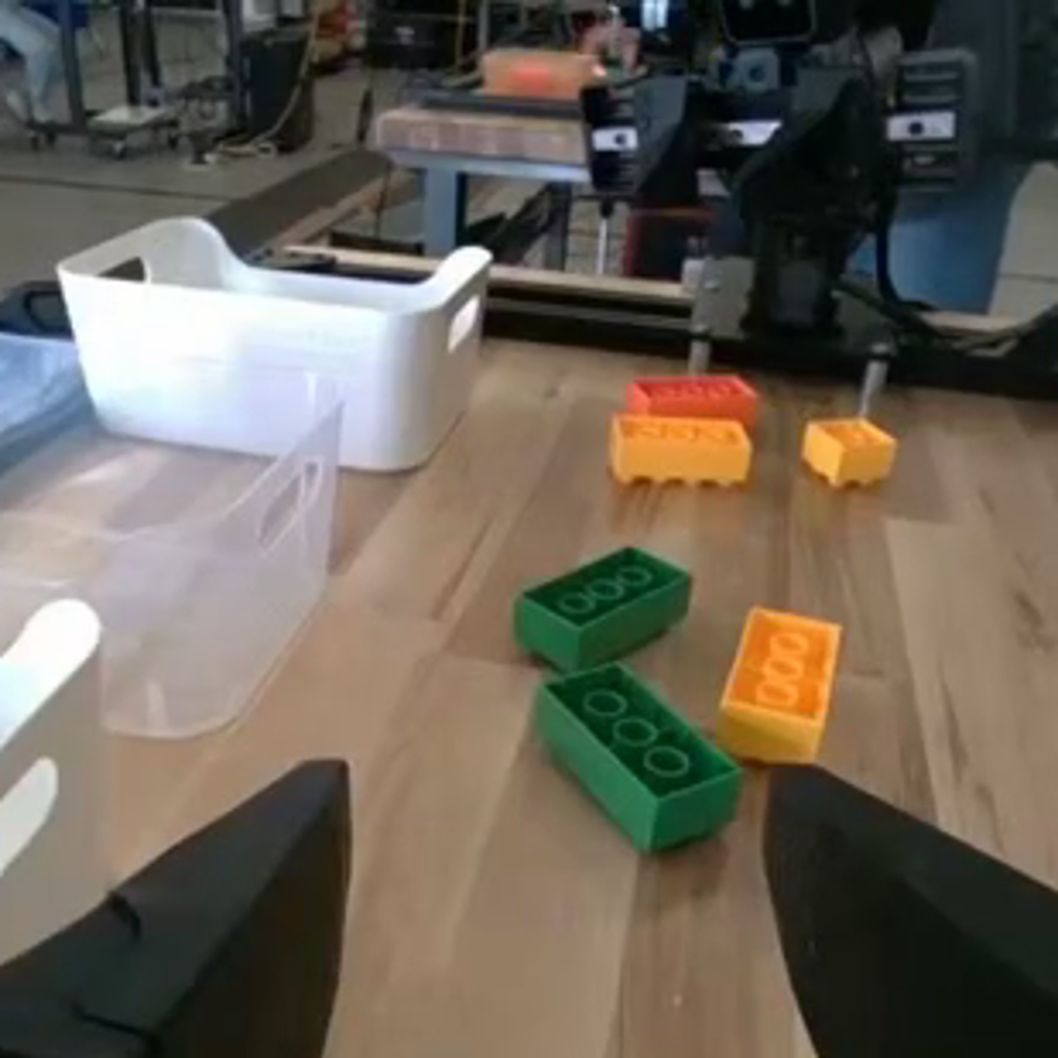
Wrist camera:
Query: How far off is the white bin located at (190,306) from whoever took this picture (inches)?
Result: 20 in
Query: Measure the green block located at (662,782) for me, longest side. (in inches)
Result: 3 in
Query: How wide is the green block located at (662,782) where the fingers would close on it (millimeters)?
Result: 35 mm
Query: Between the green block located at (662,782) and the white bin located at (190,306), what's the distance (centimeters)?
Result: 34 cm
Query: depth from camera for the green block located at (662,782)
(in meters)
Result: 0.32 m
